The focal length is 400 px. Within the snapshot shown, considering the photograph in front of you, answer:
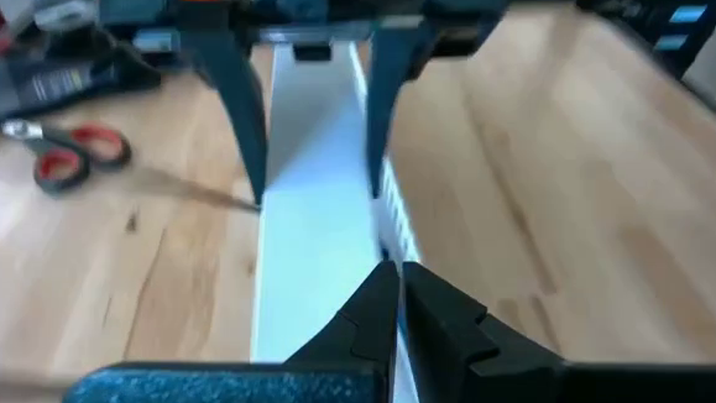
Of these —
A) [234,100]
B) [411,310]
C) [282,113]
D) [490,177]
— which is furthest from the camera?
[490,177]

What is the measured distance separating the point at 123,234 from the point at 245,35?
185mm

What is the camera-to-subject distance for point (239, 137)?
0.187 metres

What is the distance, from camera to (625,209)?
300 mm

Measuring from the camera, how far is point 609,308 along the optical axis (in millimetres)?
245

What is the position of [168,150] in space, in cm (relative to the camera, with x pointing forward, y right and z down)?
(35.3, -16.6, -4.5)

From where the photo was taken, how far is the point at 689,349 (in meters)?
0.227

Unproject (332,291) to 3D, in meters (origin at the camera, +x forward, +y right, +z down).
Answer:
(0.152, -0.010, 0.034)

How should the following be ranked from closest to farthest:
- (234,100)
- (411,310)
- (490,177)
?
(411,310) → (234,100) → (490,177)

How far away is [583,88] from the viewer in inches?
16.35

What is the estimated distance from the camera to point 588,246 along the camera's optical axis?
10.91 inches

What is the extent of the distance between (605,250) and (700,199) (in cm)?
10.6

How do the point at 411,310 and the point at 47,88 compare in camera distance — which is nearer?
the point at 411,310

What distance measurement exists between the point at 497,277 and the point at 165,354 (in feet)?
0.686

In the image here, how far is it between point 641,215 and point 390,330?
31.1 centimetres

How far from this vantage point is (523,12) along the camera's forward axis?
1.791 feet

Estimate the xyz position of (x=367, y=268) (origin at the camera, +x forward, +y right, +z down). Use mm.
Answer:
(158, 4, 27)

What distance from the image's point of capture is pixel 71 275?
266 mm

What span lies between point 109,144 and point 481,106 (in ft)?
1.134

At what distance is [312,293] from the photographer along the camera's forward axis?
0.153 m

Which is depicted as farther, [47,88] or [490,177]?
[47,88]

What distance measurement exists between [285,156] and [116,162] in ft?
0.713

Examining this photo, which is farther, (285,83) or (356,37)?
(285,83)
